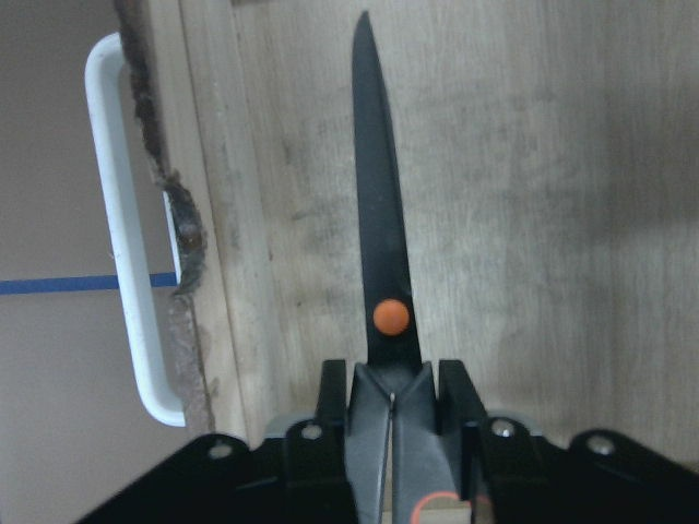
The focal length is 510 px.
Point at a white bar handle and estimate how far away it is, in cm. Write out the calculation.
Pixel: (105, 60)
Edges: (99, 42), (163, 423)
Size in pixels = sqrt((163 - 99)**2 + (423 - 42)**2) = 386 px
Real size ~ 16.3 cm
Distance from the camera = focal length * real size / size in pixels = 510 * 16.3 / 386 = 21.5 cm
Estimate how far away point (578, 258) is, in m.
0.232
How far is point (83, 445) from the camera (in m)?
0.362
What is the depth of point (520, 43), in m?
0.230
